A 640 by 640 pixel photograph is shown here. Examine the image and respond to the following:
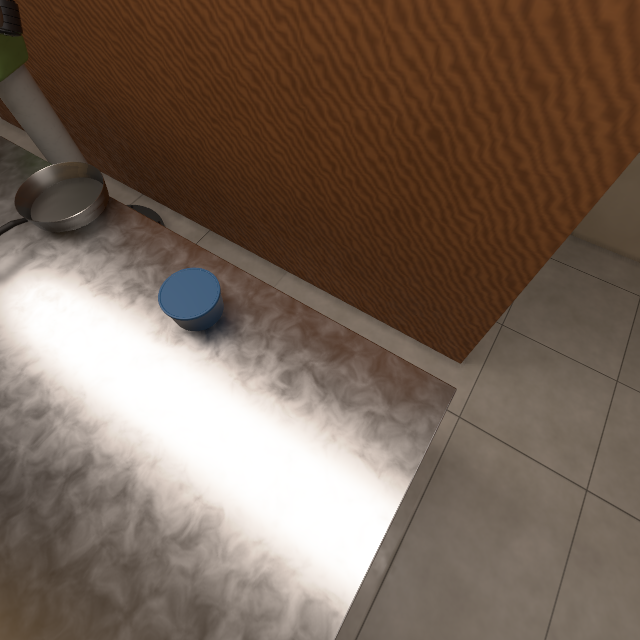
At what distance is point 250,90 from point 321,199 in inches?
18.37

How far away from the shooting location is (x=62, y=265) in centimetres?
116.6

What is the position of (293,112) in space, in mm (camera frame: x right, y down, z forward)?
(-92, -721, 1313)

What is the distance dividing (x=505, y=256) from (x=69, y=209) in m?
1.48

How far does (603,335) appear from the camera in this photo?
2.03 m

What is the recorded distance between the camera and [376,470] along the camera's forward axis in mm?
876

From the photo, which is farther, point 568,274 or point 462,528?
point 568,274

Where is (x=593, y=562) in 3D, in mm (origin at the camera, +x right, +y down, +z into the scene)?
(1114, 988, 1539)

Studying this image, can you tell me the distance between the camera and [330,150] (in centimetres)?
135.1

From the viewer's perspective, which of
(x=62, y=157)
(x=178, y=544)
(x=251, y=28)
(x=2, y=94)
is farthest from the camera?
(x=62, y=157)

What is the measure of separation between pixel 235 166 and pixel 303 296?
30.36 inches

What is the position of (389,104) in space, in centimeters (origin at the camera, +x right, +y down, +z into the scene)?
(20.2, -62.5, 109.6)

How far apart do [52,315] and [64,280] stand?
0.398 ft

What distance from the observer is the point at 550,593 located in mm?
1490

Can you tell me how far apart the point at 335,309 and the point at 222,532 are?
1435 millimetres

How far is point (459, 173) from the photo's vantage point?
1.14 metres

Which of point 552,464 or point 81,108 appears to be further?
point 81,108

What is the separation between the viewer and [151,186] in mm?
2395

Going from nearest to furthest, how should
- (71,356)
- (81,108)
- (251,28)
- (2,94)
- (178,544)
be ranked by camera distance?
(178,544), (71,356), (251,28), (2,94), (81,108)

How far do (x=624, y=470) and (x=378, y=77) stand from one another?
193.3 cm

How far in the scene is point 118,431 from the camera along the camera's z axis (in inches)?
36.30

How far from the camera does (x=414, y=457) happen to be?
0.89 metres
